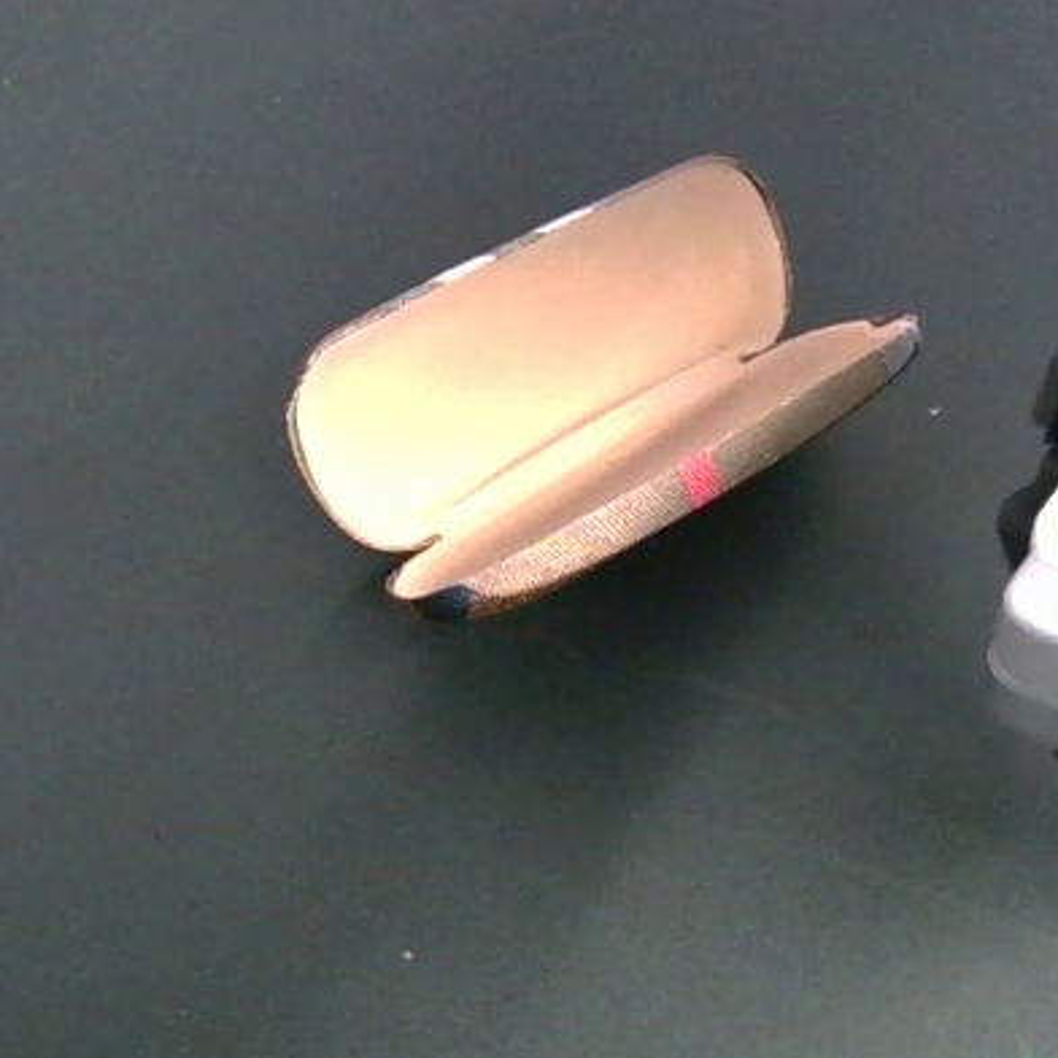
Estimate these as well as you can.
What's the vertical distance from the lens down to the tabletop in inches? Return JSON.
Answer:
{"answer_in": 10.7}
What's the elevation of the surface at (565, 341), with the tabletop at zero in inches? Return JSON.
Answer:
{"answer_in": 1.1}
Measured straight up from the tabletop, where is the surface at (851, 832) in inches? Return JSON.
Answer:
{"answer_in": 0.0}
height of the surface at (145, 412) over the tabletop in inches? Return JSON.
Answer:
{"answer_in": 0.0}
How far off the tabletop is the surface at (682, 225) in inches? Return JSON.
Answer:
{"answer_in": 1.6}
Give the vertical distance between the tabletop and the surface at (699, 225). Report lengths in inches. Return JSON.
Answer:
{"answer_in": 1.6}
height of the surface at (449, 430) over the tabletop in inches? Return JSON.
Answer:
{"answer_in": 0.9}
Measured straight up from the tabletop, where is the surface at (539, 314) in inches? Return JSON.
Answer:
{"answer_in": 1.4}
